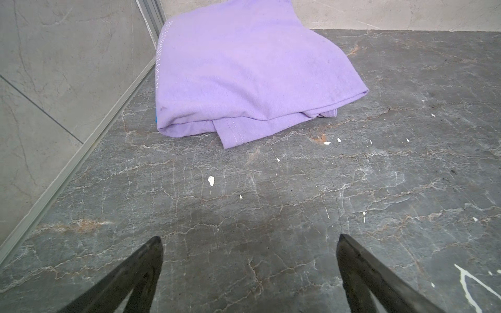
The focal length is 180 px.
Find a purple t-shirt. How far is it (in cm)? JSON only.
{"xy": [249, 75], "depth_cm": 19.9}
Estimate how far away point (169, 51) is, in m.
0.220
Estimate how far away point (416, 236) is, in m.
0.138
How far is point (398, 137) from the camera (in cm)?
19.1
